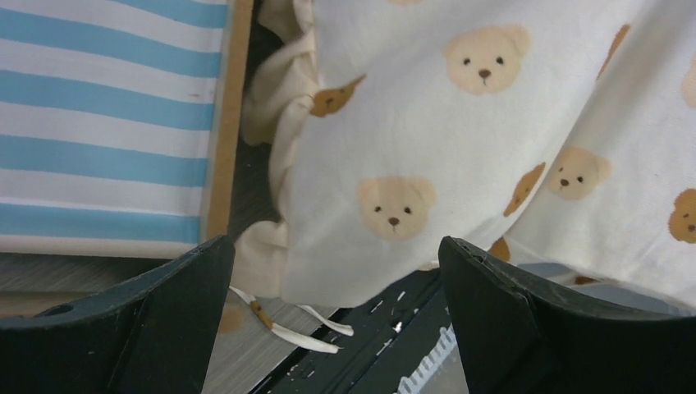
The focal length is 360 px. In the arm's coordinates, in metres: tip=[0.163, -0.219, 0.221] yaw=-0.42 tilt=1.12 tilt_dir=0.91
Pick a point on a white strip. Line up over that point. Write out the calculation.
White strip: at (49, 123)
Going straight down, the gripper lands at: (303, 247)
Offset right in the image: about -0.136 m
Offset up in the image: about 0.074 m
Image right, in the arm's axes = (cos(yaw), sin(yaw)) = (cos(-0.42), sin(-0.42)) = (0.913, -0.408)
Image up, in the arm's axes = (-sin(yaw), cos(yaw)) = (0.408, 0.913)
Move = offset right * image right + offset up * image up = -0.136 * (0.913, -0.408) + 0.074 * (0.408, 0.913) = (-0.094, 0.123) m
Goal = tip + move = (0.163, -0.219) + (-0.094, 0.123) = (0.069, -0.096) m
Length of the move = sqrt((-0.094)^2 + 0.123^2) = 0.155 m
Lined up already (within 0.02 m)? 0.155 >= 0.02, so no
